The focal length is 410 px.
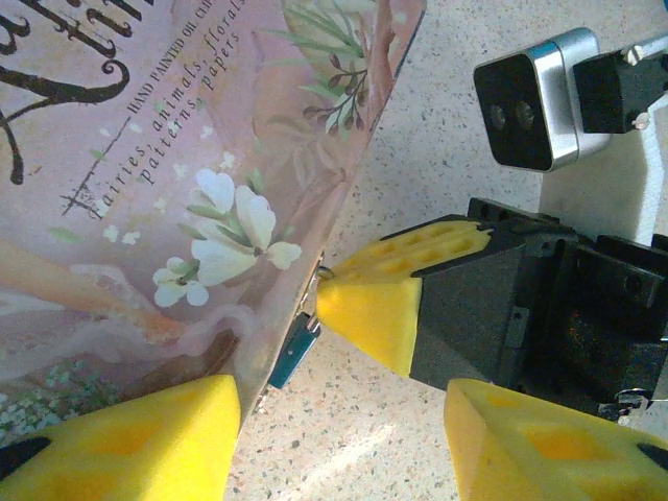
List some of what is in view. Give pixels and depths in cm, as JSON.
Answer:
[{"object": "tin", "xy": [157, 209], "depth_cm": 9.6}]

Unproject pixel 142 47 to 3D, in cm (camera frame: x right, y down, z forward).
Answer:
(-4.7, -5.0, 10.0)

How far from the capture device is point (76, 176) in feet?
0.29

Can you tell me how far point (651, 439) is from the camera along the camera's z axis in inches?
2.51

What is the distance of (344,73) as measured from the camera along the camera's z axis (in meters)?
0.13

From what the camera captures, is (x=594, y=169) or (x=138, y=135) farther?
(x=594, y=169)

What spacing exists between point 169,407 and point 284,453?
0.13m

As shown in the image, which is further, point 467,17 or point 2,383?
point 467,17

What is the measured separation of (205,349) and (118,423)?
0.03 meters

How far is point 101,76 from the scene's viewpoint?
0.09m

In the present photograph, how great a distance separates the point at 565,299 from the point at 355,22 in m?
0.12

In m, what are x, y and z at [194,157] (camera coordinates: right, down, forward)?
(-0.035, -0.023, 0.102)

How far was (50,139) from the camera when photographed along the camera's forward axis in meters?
0.09

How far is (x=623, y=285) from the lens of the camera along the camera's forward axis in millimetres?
121

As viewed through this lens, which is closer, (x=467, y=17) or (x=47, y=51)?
(x=47, y=51)

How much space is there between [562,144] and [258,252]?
102 millimetres

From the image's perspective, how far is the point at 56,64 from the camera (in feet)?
0.30

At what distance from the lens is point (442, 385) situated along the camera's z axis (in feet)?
0.45
